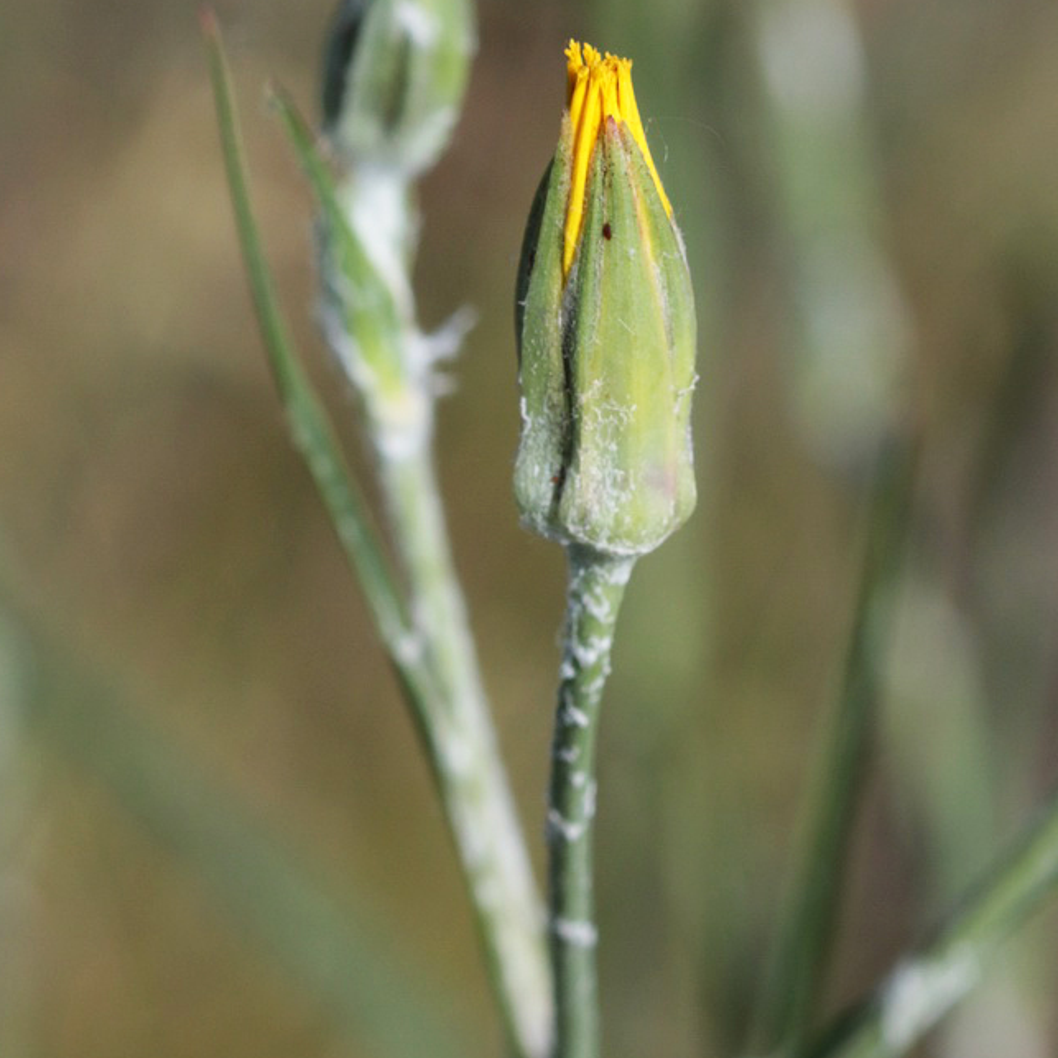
**How far away from the viewer does the narrow green leaf at pixel (x=308, y=400) sit?**
Around 10.7 centimetres

**What's the spatial distance between the blurred grass blade at pixel (x=835, y=767) and the yellow floret tip at pixel (x=588, y=119)?**
Around 4.9 centimetres

**How far is it from the bud sheath at pixel (x=606, y=331) over to the plant stem at pixel (x=433, y=575)?**
Around 2.3 centimetres

**distance from camera to the hairy stem at pixel (x=578, y=945)?**
Around 9.8 centimetres

**Tell me the distance between the camera and the bud sheath at pixel (x=606, y=331).**
Around 8.7 centimetres

**What depth does the camera see the plant stem at pixel (x=433, y=575) at?**
Around 10.8 centimetres

**What margin of depth does the blurred grass blade at pixel (x=835, y=767) have over the yellow floret tip at pixel (x=588, y=119)?**
Around 4.2 centimetres

